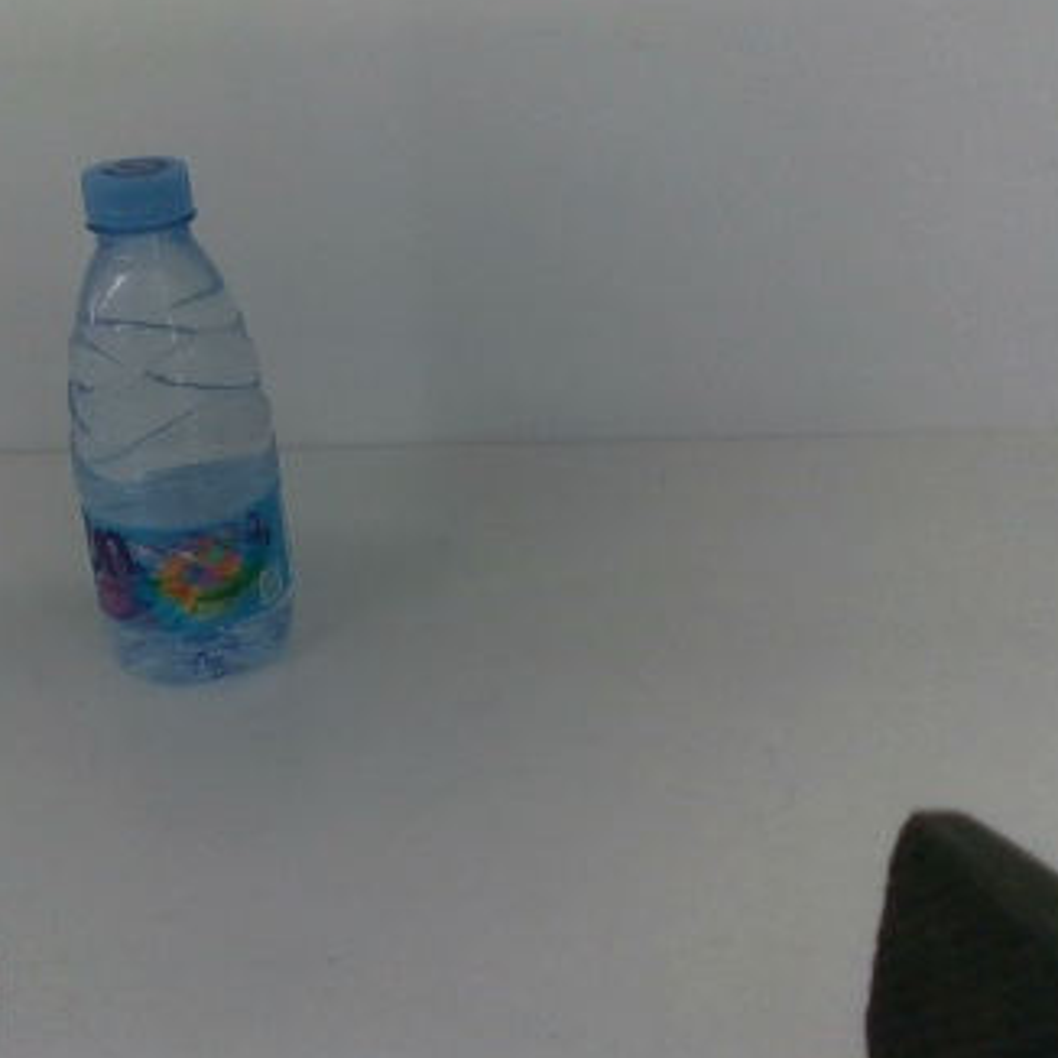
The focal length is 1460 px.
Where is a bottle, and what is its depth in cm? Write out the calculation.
Location: (176, 468)
Opposite edges: (125, 159), (211, 678)
Size in the image = sqrt((211 - 125)**2 + (678 - 159)**2) = 526 px
Actual size ~ 16.6 cm
Distance from the camera = focal length * actual size / size in the image = 1460 * 16.6 / 526 = 46.1 cm
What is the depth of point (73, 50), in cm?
59.0
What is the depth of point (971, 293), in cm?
60.2
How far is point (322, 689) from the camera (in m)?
0.480
